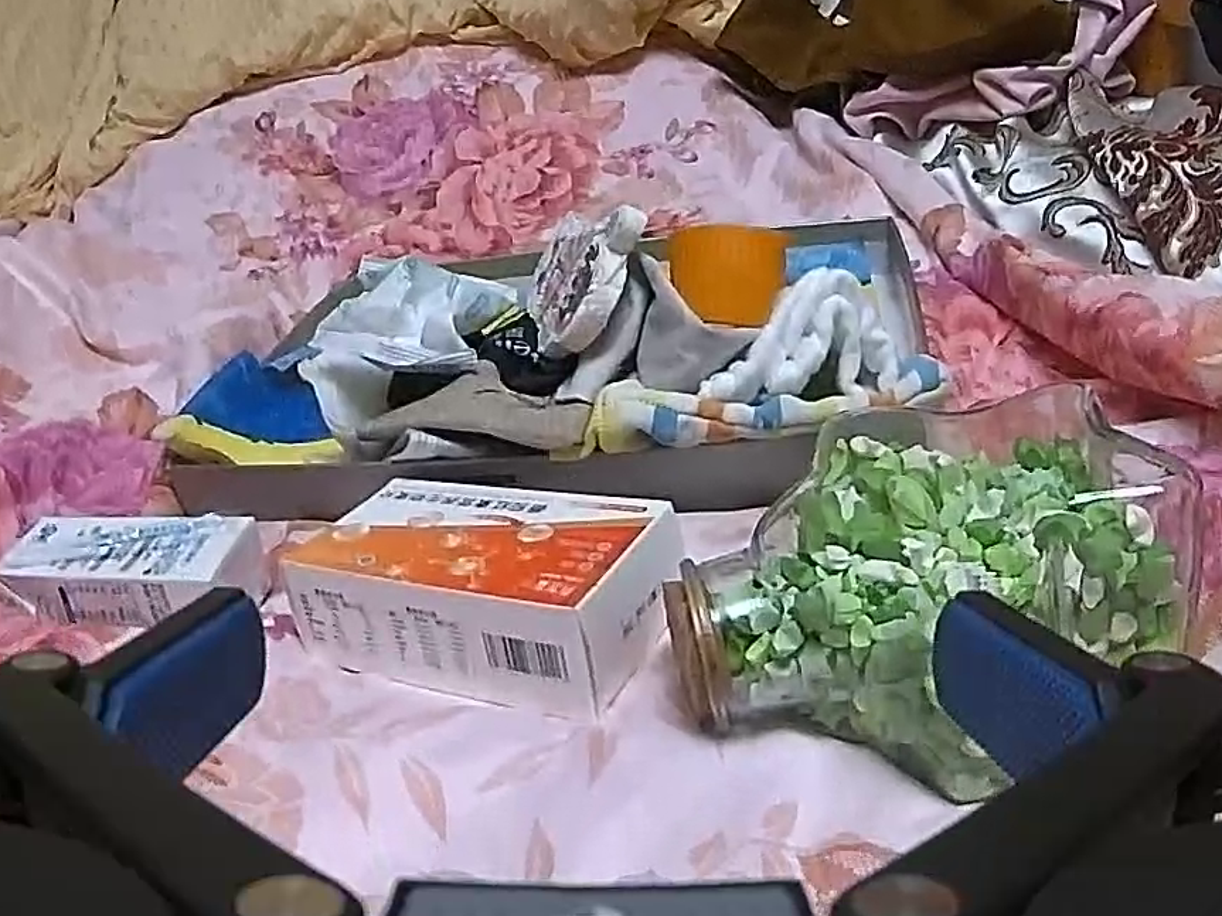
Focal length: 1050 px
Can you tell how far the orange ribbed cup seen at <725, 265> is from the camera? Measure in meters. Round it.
The depth is 0.41 meters.

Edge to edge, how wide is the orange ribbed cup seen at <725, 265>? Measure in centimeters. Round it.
About 5 centimeters across.

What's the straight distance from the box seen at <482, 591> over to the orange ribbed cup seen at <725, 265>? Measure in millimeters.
Just about 163 millimeters.

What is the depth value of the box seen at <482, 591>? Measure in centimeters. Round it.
Approximately 33 centimeters.

